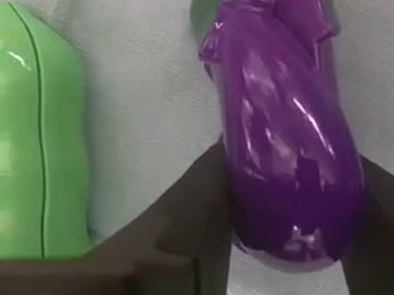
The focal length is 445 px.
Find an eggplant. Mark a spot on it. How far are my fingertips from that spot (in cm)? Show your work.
Where the fingertips would meet: at (289, 162), depth: about 10.9 cm
Eggplant: at (282, 123), depth: about 7.9 cm
Forward = object depth - fingertip depth = 7.9 - 10.9 = -3.0 cm
Right of the fingertips: about -0.4 cm
Down from the fingertips: about -1.2 cm
Distance = sqrt(forward^2 + right^2 + down^2) = sqrt((-3.0)^2 + (-0.4)^2 + (-1.2)^2) = 3.3 cm
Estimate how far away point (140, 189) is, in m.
0.124
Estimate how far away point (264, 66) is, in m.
0.083
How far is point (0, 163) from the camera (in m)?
0.103
